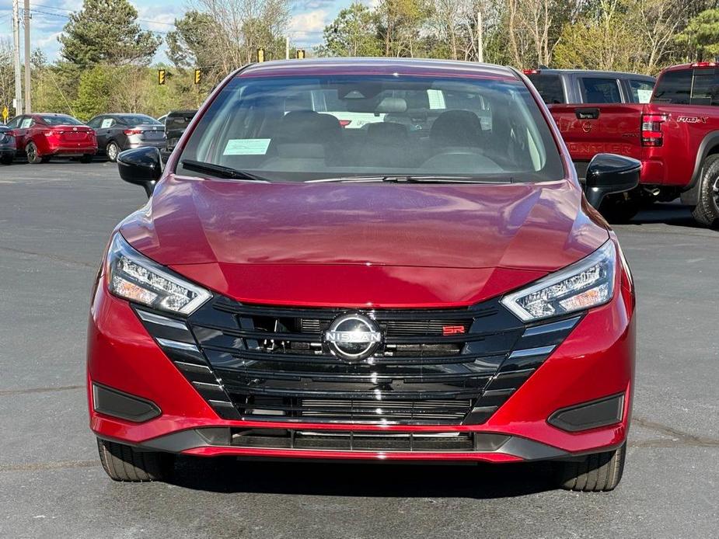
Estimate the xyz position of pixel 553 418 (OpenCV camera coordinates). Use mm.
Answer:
(607, 465, 3639)

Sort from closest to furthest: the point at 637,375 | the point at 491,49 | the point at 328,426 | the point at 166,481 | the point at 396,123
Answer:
the point at 328,426 → the point at 166,481 → the point at 396,123 → the point at 637,375 → the point at 491,49

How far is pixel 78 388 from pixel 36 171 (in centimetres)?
2493

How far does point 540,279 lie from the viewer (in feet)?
12.0

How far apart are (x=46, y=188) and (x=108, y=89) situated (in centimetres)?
5915

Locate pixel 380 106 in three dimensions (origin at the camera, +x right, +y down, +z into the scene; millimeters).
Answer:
(97, -752, 5383)

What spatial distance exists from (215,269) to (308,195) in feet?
2.61

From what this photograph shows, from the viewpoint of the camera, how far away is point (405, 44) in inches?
3086

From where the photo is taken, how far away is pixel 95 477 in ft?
14.3

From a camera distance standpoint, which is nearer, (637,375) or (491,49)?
(637,375)

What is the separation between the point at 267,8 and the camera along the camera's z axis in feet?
220

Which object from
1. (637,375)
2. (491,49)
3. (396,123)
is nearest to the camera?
(396,123)

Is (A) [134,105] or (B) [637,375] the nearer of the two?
(B) [637,375]

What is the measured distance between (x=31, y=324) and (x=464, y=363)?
186 inches

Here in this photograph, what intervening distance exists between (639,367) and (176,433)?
11.2 feet

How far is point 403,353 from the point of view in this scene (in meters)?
3.55

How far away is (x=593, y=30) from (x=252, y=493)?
51806 mm

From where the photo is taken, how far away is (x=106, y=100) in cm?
7881

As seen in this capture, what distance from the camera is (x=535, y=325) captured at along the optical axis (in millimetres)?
3574

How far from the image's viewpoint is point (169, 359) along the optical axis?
11.8 feet

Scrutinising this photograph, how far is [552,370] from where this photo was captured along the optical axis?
3580 millimetres

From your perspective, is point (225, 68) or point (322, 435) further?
point (225, 68)

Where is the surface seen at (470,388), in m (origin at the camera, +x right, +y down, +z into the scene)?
(0.34, 0.36, 3.54)
